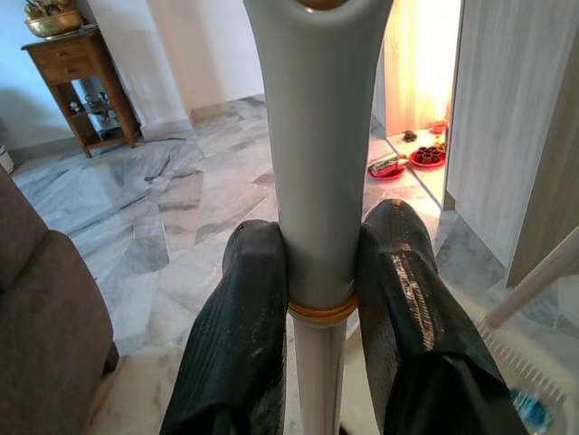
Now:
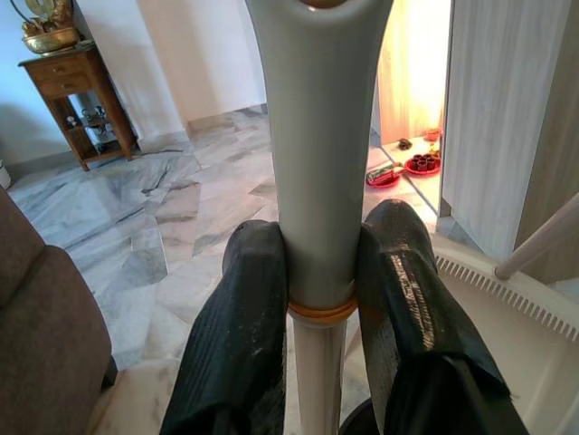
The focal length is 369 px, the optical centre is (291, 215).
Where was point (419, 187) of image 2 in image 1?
[423, 179]
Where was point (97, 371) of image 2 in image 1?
[98, 356]
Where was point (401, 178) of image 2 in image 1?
[405, 170]
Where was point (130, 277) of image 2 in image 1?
[132, 264]
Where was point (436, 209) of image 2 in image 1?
[440, 203]
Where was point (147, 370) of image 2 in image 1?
[149, 356]
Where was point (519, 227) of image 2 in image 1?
[524, 221]
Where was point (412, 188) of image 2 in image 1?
[416, 180]
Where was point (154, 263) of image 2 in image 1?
[156, 251]
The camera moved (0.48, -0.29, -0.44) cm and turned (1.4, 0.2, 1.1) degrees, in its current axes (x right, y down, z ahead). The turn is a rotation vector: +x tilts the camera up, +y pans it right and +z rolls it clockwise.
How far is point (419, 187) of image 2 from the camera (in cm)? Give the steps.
Same point in image 1: (423, 179)
Lens distortion: small
With the camera's turn undone = (423, 179) rotated by (-1.4, -0.2, -1.1) degrees = (421, 186)
Parallax in x = 421 - 419 = 2 px, too small to triangulate
Depth ≈ 144.9 cm
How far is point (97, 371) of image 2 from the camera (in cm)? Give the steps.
Same point in image 1: (98, 356)
Lens distortion: small
With the camera's turn undone = (98, 356) rotated by (-1.4, -0.2, -1.1) degrees = (97, 370)
Parallax in y = 370 - 371 = -1 px, too small to triangulate
Depth ≈ 87.1 cm
